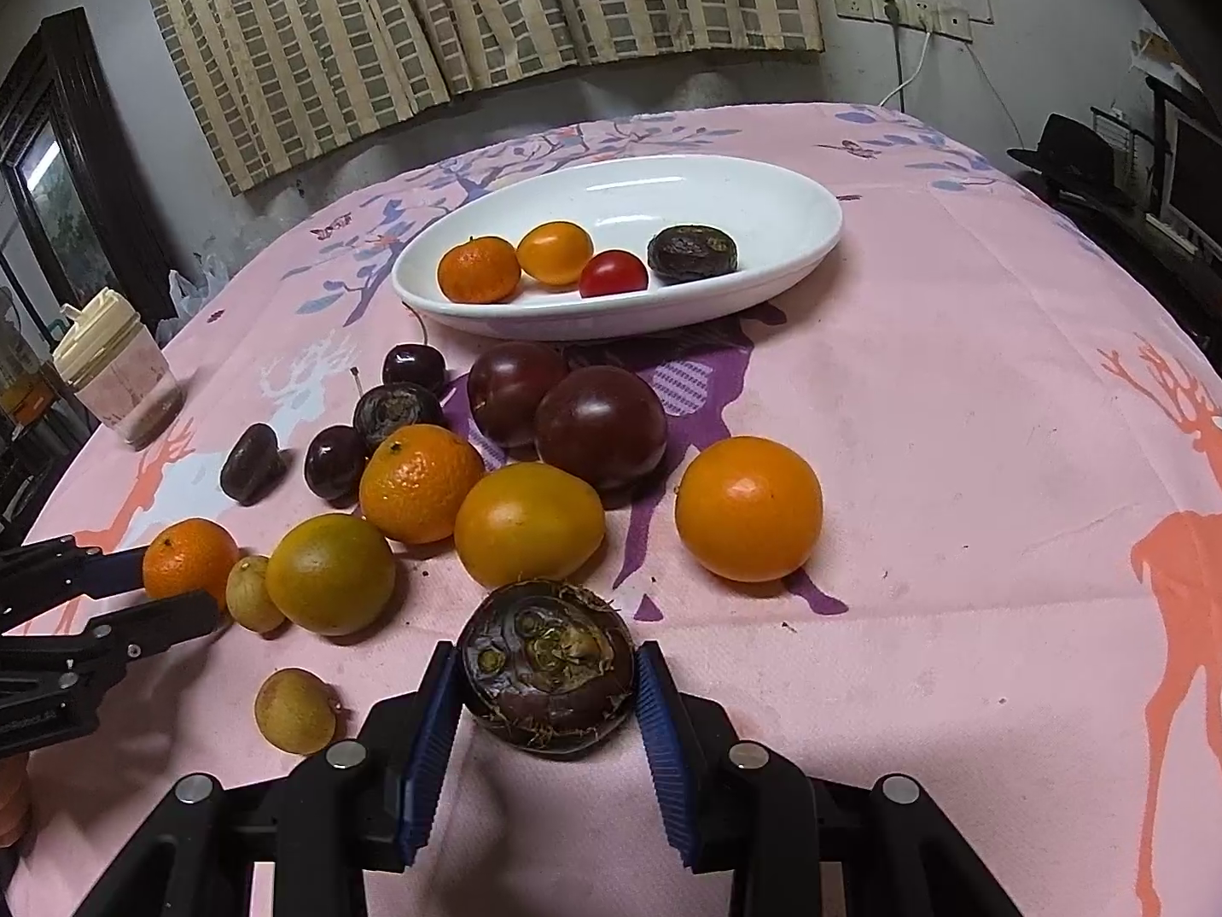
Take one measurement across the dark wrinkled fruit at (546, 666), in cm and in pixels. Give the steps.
Real size ≈ 4.1 cm
Opposite edges: (544, 579), (548, 754)
Size in the image = sqrt((548 - 544)^2 + (754 - 579)^2) = 175 px
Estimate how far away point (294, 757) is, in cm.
13.5
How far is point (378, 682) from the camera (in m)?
0.145
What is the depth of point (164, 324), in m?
0.997
